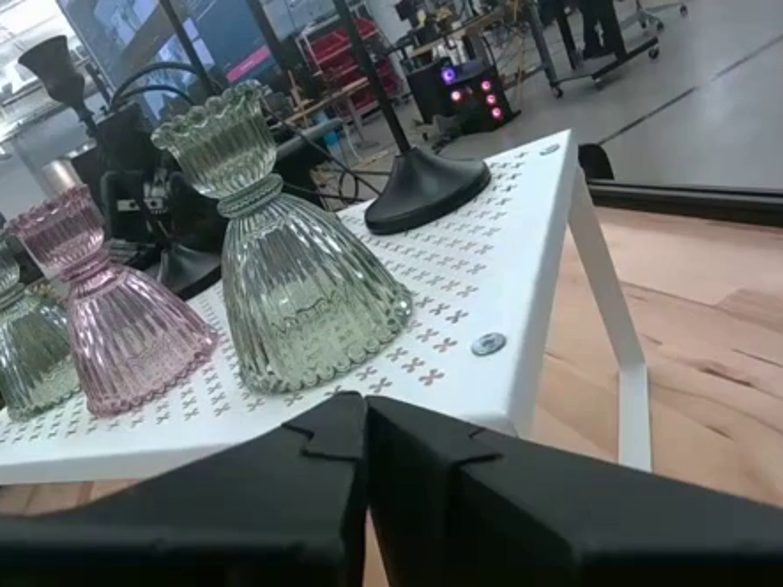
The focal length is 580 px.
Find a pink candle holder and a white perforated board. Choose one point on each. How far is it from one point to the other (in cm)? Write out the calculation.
Pink candle holder: at (142, 342), depth ≈ 24.3 cm
White perforated board: at (476, 262), depth ≈ 21.1 cm
Difference across the image ≈ 13.6 cm
Depth difference = 24.3 - 21.1 = 3.2 cm
Distance = √(difference across the image² + depth difference²) = √(13.6² + 3.2²) = 14.0 cm
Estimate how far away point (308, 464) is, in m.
0.068
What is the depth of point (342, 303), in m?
0.182
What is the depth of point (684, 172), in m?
2.662
